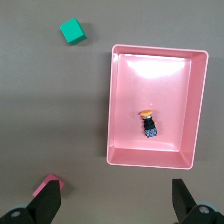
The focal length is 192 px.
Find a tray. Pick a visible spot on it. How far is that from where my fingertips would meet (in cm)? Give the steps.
Where the fingertips would meet: at (116, 182), depth ≈ 16.4 cm
Tray: at (198, 101), depth ≈ 49.4 cm
Ahead = object depth - fingertip depth = 49.4 - 16.4 = 33.0 cm
Right of the fingertips ≈ 19.1 cm
Down from the fingertips ≈ -8.8 cm
Total distance = sqrt(ahead^2 + right^2 + down^2) = sqrt(33.0^2 + 19.1^2 + (-8.8)^2) = 39.1 cm
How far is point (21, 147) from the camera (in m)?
0.629
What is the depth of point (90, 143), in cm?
62.2
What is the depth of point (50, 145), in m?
0.625
